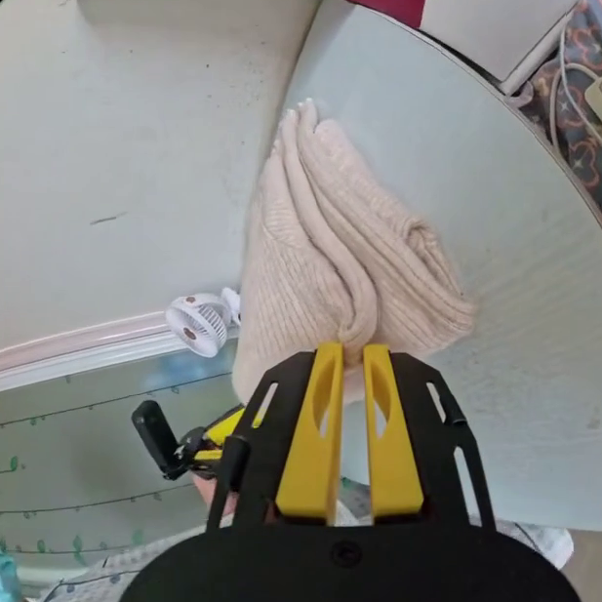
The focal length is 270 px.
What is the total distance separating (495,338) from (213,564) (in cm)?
16.5

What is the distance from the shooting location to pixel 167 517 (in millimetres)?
632

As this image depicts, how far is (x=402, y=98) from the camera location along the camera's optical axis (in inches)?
6.45

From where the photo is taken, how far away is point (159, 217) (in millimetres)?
503

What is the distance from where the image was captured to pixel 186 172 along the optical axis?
0.440 m

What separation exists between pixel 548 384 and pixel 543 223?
84mm

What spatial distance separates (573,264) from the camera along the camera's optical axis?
8.4 centimetres

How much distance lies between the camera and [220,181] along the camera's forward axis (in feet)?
1.587

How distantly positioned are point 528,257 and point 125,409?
999 millimetres

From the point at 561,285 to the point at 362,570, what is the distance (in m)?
0.139

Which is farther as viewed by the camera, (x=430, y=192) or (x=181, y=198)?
(x=181, y=198)

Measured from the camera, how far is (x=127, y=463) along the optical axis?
0.677 metres

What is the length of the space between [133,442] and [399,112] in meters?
0.985

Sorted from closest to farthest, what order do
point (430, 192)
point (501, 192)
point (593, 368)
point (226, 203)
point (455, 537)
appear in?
point (455, 537), point (593, 368), point (501, 192), point (430, 192), point (226, 203)

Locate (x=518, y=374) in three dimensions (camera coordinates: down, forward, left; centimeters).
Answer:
(3.8, 11.7, -12.1)

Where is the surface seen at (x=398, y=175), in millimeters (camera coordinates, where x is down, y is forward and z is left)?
(-95, 184, -68)

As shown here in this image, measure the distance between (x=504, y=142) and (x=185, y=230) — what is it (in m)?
0.579

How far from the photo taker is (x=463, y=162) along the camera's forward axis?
13.2cm

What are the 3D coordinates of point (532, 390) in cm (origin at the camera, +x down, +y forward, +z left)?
(4.6, 10.9, -12.6)

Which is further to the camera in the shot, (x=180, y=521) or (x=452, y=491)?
(x=180, y=521)

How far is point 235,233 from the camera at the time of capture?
624 millimetres

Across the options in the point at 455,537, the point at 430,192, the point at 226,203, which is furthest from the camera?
the point at 226,203

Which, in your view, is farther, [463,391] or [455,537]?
[463,391]
